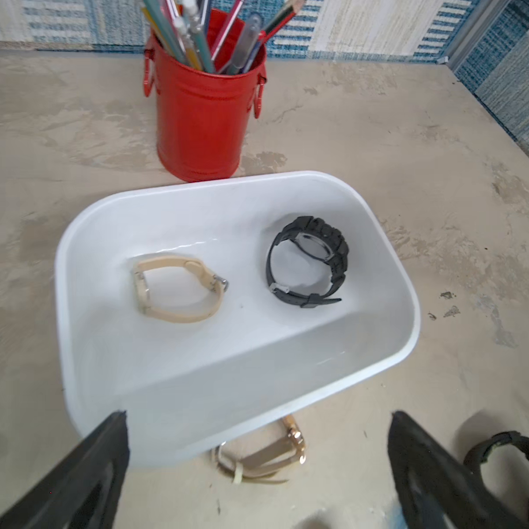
From fingertips to the beige watch at <141, 293>, what's the distance (centimetres)? The distance separating the beige watch at <141, 293> from the fingertips is 16.5 cm.
How far is the black watch at <327, 238> from my fingertips (centimetres)? The gap between the jaw tips and the black watch at <327, 238> is about 19.2 cm.
Is the storage box at <217, 366> on the gripper's line, within 4 cm? Answer yes or no. No.
What's the camera's distance to the storage box at <217, 366> (centimetres)? The estimated depth of the storage box at <217, 366> from the camera is 22.9 cm.
